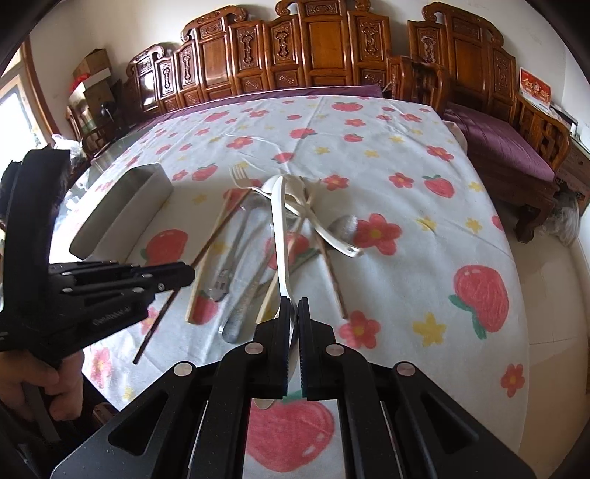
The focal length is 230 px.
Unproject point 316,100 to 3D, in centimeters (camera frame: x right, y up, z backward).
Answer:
(6.3, 40.8, -53.0)

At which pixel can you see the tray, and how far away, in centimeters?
(125, 214), 25.6 centimeters

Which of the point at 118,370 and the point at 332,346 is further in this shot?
the point at 118,370

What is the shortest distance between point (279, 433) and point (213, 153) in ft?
1.504

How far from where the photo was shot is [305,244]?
9.39 inches

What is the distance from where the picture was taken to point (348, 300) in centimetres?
19.4

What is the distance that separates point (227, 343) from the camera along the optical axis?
18.5 centimetres

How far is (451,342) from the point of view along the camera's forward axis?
0.152 m

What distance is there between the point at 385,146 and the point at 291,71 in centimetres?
105.8

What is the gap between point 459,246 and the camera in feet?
0.676

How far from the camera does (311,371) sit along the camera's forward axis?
72mm

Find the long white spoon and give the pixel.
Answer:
(279,236)

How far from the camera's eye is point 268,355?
0.262ft

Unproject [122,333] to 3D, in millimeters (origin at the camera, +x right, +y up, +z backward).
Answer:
(-202, -100, -198)

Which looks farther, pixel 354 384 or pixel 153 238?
pixel 153 238

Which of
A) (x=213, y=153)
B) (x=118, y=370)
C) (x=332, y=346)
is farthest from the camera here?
(x=213, y=153)

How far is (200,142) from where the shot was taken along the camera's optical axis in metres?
0.462

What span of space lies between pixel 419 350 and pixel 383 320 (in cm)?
4.3

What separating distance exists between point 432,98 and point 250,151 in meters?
0.725
